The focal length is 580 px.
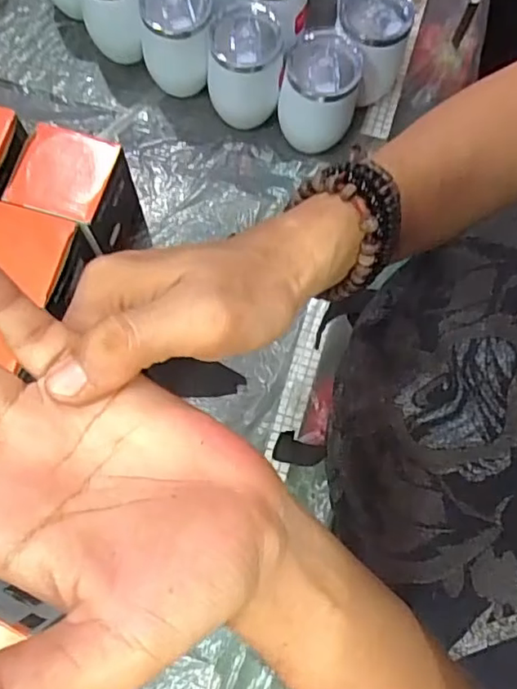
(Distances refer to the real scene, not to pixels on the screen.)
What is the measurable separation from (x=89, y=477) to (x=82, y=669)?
0.201 ft

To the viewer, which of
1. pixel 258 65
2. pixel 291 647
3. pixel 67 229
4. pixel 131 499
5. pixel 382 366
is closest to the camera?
pixel 131 499

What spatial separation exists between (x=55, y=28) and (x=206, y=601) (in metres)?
0.816

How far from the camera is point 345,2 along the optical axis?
65.2 centimetres

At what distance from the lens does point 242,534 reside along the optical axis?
0.188 meters

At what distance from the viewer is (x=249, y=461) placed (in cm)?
21.2

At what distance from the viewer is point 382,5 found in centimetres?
64.1

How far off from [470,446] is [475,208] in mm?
155

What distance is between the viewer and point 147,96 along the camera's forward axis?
2.447 ft

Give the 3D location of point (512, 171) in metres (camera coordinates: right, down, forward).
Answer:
(0.147, -0.100, 0.349)

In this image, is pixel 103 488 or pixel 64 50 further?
pixel 64 50

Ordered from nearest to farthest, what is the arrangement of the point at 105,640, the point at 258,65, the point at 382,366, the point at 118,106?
1. the point at 105,640
2. the point at 382,366
3. the point at 258,65
4. the point at 118,106

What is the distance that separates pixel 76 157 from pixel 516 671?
0.545 m

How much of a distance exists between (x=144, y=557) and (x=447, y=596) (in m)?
0.150

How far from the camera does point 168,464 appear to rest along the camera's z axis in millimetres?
203

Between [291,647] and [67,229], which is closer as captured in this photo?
[291,647]

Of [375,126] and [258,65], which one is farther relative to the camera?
[375,126]

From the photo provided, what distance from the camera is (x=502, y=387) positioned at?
10.48 inches

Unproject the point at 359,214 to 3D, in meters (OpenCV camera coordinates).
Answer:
(0.047, -0.061, 0.279)

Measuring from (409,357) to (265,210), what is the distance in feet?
1.287

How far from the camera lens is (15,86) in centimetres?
74.6

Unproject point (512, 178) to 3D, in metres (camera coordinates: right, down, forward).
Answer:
(0.148, -0.096, 0.351)

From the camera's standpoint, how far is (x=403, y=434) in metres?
0.307
